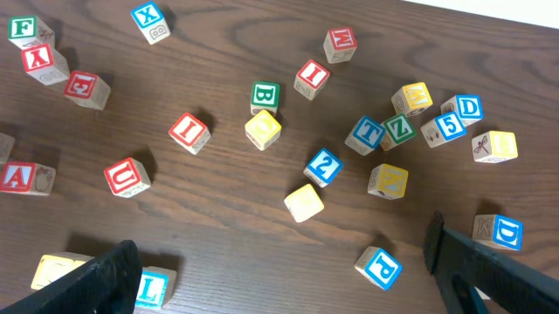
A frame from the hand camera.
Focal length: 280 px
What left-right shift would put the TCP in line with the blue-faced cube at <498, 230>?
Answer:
Right 0.236 meters
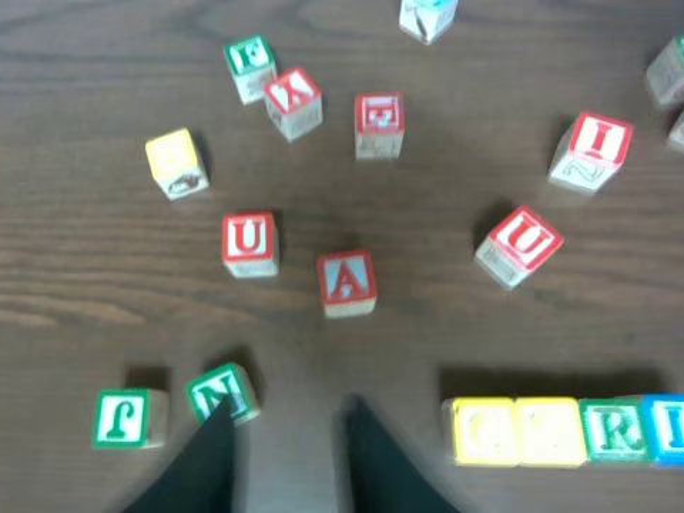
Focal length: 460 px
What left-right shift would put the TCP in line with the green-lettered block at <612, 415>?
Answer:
Right 0.159 meters
